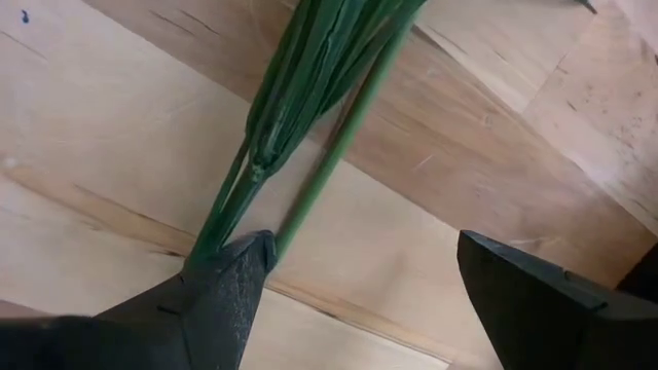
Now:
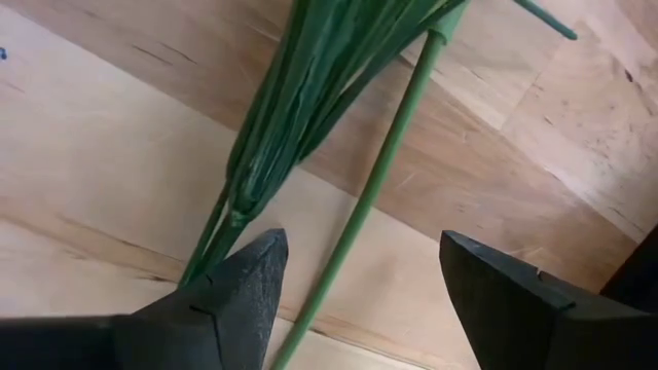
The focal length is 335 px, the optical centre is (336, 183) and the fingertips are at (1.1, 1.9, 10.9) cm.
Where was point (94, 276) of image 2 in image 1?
[108, 249]
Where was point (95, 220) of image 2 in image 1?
[110, 192]
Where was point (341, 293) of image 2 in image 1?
[354, 276]
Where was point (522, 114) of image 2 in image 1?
[545, 98]
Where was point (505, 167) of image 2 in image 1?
[525, 152]
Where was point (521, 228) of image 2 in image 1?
[539, 217]
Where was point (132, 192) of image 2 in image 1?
[148, 164]
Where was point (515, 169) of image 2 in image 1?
[535, 155]
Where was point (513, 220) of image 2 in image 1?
[531, 208]
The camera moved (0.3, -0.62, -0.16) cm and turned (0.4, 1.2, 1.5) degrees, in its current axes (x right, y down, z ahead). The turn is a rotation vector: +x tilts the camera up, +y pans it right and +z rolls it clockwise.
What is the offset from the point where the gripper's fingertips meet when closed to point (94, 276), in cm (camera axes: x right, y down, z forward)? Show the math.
Match in image 1: (108, 249)
Lens distortion: small, but the parallax is too slight for a reliable depth
Depth ≈ 10.4 cm
Right of the camera ≈ -7.7 cm
Down from the camera ≈ 2.9 cm
Offset = (right, down, depth) − fingertips = (-7.7, 2.9, 10.4) − (1.1, 1.9, 10.9) = (-8.8, 1.0, -0.5) cm
Between the fingers? no
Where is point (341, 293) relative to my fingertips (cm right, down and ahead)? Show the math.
Match in image 1: (354, 276)
Lens distortion: small
With the camera's turn undone = (354, 276) rotated by (-0.4, -1.2, -1.5) degrees = (349, 278)
Disparity in y = 278 − 293 = -15 px
Pixels from centre = 278 − 183 = 95 px
Depth = (focal length × move down − pixels from centre × move ahead) / disparity = (335 × (-0.62) − 95 × (-0.16)) / (-15) = (-207.7 − (-15.2)) / (-15) = -192.5 / (-15) = 12.8 cm
Right of the camera = (x − centre x) × depth / focal length = (341 − 336) × 12.8 / 335 = 0.2 cm
Down from the camera = (y − centre y) × depth / focal length = (293 − 183) × 12.8 / 335 = 4.2 cm
Offset = (right, down, depth) − fingertips = (0.2, 4.2, 12.8) − (1.1, 1.9, 10.9) = (-0.9, 2.3, 1.9) cm
Between the fingers? no
